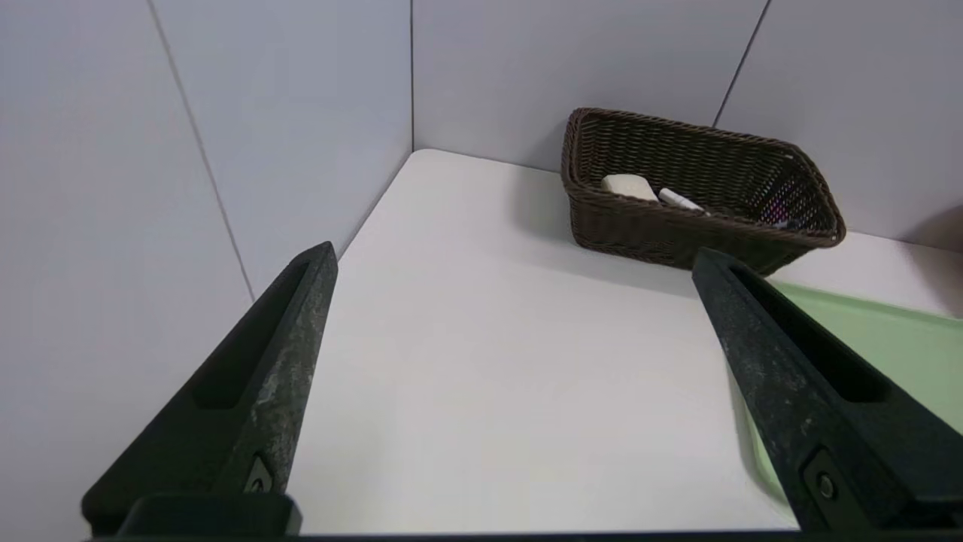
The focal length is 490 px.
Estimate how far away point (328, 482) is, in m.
0.36
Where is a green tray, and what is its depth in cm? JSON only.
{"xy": [907, 341], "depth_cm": 50.7}
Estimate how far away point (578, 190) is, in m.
0.50
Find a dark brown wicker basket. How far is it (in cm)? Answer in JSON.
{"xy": [747, 175], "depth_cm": 62.4}
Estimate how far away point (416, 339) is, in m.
0.47
